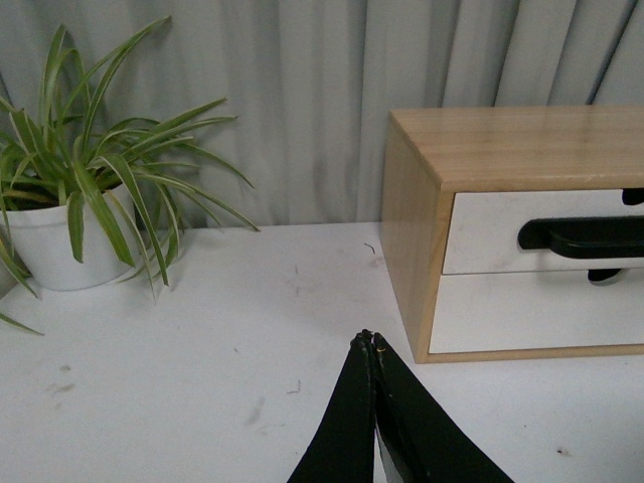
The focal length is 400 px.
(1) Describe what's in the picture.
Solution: A black gripper points over a scuffed white surface with a leafy green plant in a white pot on the left, a wooden unit with white fronts and a black handle on the right, and a grey curtain behind.
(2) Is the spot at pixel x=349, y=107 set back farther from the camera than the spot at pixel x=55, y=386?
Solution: yep
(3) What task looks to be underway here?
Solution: Unclear, possibly opening a drawer
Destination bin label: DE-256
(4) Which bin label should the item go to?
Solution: DE-256
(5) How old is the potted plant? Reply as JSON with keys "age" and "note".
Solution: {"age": null, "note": "can't tell the plant's age from a photo"}
